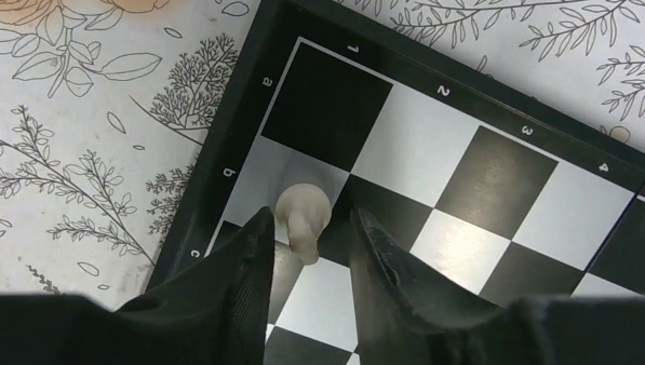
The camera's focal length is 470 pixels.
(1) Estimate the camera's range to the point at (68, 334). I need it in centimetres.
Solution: Approximately 3.4 centimetres.
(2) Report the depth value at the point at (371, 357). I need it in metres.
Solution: Approximately 0.098 metres.
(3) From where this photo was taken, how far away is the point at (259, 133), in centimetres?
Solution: Approximately 14.7 centimetres.
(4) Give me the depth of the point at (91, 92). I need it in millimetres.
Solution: Approximately 155 millimetres.
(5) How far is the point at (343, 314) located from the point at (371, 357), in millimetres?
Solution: Approximately 73 millimetres.
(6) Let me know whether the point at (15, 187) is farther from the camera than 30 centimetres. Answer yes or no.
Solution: No.
